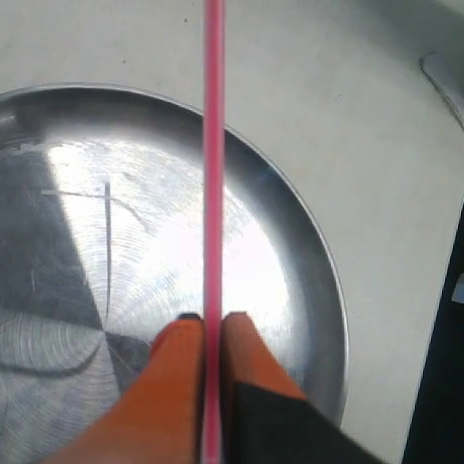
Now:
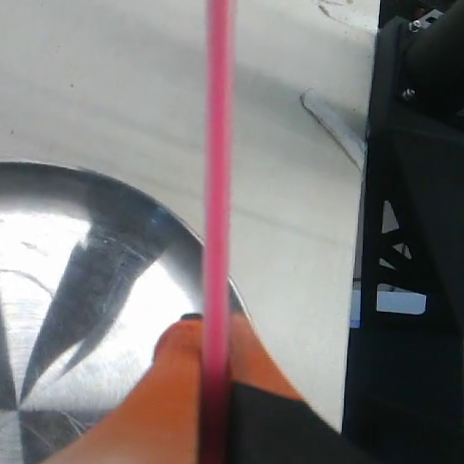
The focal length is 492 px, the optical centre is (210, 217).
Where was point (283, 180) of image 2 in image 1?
[389, 147]
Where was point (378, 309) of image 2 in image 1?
[453, 299]
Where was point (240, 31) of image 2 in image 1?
out of view
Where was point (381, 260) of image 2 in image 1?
out of view
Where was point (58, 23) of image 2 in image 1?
out of view
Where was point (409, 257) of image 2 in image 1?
out of view
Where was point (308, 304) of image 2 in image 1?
[398, 279]
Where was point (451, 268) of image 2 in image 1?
out of view
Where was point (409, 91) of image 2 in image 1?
out of view
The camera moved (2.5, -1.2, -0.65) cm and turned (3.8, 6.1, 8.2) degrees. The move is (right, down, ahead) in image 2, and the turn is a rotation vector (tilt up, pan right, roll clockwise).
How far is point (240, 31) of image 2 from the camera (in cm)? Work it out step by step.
Same point in image 1: out of view, so can't triangulate
Estimated depth ≈ 38.2 cm
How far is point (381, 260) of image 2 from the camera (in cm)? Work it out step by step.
Same point in image 1: out of view, so can't triangulate
Estimated depth ≈ 46.2 cm
